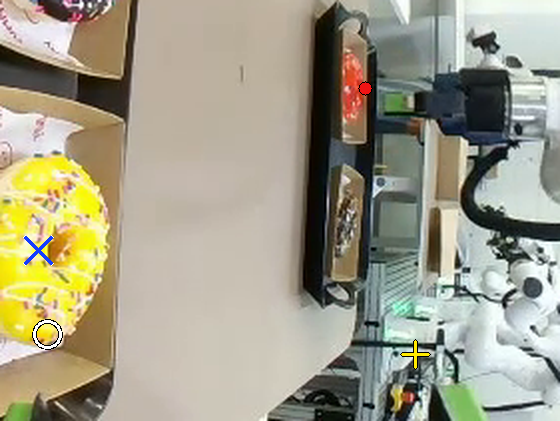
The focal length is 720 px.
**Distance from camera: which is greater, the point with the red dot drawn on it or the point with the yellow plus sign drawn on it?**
The point with the yellow plus sign drawn on it

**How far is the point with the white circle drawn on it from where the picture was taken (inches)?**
Approximately 13.1in

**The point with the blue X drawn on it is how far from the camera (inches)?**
Approximately 12.7in

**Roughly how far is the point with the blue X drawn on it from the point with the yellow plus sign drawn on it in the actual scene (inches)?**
Approximately 102.6in

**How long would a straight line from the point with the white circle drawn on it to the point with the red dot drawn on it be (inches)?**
Approximately 29.1in

